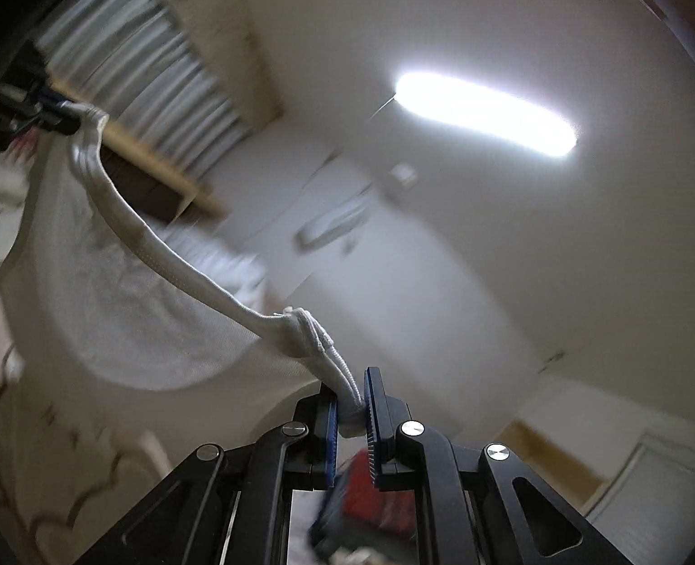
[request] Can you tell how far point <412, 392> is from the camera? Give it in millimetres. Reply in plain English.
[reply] Point <412, 392> appears at a camera distance of 1274 mm.
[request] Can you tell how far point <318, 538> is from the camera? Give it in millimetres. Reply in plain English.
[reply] Point <318, 538> appears at a camera distance of 412 mm.
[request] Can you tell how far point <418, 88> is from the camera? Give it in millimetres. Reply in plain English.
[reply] Point <418, 88> appears at a camera distance of 615 mm.
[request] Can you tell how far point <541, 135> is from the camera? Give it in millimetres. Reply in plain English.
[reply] Point <541, 135> appears at a camera distance of 442 mm.
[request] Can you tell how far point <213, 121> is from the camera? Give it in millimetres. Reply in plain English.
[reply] Point <213, 121> appears at a camera distance of 1101 mm.
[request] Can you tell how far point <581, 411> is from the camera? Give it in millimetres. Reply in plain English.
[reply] Point <581, 411> appears at a camera distance of 876 mm.
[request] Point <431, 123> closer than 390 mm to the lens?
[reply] No
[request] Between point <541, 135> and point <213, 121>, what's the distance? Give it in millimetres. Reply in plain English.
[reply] Measured point to point, point <541, 135> and point <213, 121> are 1351 mm apart.
